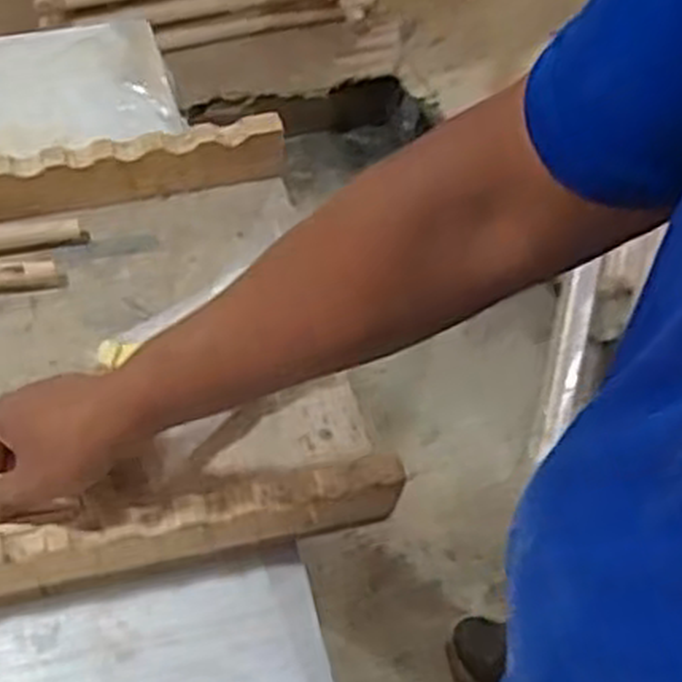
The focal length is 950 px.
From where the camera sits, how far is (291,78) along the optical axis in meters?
1.900

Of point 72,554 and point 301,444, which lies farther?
point 301,444

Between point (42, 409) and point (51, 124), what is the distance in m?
0.426

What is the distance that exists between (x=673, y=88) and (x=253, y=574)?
0.444 meters

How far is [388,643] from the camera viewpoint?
1.426m

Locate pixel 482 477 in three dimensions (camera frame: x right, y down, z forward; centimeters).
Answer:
(23.4, 23.3, 163.5)

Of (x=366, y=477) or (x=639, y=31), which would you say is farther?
(x=366, y=477)

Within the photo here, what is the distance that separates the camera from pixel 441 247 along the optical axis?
0.452 meters

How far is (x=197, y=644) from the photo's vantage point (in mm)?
630

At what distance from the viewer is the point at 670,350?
1.091 ft

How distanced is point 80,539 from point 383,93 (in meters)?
1.526

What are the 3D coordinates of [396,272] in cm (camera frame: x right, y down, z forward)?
(2.5, -3.1, 46.2)

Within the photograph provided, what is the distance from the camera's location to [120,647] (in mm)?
621

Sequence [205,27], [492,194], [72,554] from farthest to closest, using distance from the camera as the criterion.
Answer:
1. [205,27]
2. [72,554]
3. [492,194]

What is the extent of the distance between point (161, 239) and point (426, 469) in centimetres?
92.0

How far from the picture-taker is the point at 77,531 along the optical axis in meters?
0.592

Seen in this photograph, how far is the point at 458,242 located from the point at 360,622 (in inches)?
43.26

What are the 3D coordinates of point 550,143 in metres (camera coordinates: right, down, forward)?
(0.079, -0.074, 0.386)

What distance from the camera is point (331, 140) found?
2.006 metres

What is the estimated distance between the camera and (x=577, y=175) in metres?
0.388

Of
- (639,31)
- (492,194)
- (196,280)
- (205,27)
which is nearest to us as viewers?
(639,31)

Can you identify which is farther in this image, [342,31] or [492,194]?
[342,31]

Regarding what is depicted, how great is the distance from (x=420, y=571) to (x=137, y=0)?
47.27 inches
